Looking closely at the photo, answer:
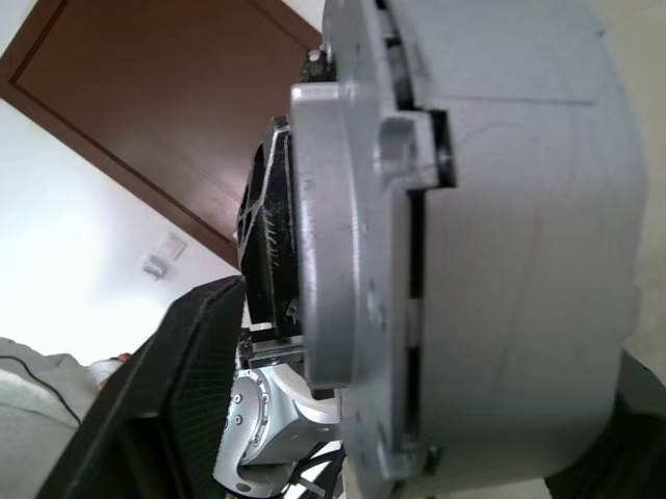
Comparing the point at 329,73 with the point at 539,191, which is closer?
the point at 539,191

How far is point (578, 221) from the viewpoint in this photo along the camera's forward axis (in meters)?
0.057

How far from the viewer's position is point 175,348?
6.9 centimetres

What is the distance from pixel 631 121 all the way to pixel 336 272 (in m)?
0.049

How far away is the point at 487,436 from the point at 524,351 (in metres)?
0.014

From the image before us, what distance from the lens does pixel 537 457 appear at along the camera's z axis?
0.064 metres

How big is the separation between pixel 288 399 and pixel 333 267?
179mm

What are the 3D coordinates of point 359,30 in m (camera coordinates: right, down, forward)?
(0.005, -0.035, 0.065)

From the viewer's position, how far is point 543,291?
5.7 cm

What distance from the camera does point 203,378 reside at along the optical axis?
0.234 ft

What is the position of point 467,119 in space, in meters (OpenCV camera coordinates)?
(0.019, -0.018, 0.055)

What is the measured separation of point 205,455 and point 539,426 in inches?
2.15

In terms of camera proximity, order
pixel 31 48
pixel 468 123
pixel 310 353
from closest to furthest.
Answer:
pixel 468 123 < pixel 310 353 < pixel 31 48

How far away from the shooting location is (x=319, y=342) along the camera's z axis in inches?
3.08

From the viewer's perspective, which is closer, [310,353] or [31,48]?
[310,353]

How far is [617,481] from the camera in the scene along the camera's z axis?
0.060 m

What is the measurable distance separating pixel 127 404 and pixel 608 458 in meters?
0.072

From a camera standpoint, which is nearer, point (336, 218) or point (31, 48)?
point (336, 218)

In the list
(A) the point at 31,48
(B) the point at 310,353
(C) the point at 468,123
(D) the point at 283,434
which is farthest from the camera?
(A) the point at 31,48

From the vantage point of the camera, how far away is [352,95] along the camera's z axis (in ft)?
0.233

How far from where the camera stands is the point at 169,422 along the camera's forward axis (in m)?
0.060

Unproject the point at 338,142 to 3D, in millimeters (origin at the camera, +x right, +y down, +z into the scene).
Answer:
(2, -20, 76)

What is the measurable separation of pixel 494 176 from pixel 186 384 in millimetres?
56
